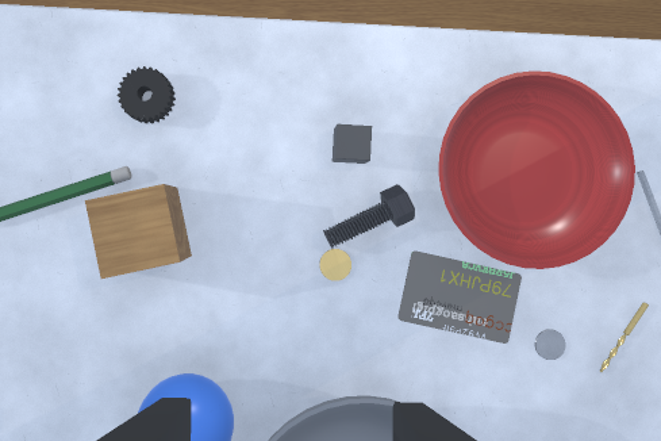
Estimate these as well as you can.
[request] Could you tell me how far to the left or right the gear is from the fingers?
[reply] 11.4 centimetres to the left
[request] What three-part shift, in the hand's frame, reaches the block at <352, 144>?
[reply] 4.2 centimetres to the right / 9.1 centimetres up / 26.6 centimetres forward
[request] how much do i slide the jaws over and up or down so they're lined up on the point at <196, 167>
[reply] 7.4 centimetres to the left / 7.5 centimetres up
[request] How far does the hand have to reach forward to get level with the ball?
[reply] roughly 22.1 centimetres
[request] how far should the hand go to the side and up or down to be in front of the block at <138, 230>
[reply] 10.2 centimetres to the left / 3.1 centimetres up
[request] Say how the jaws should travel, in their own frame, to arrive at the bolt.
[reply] 5.8 centimetres to the right / 3.8 centimetres up / 27.1 centimetres forward
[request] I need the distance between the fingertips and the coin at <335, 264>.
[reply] roughly 28.7 centimetres
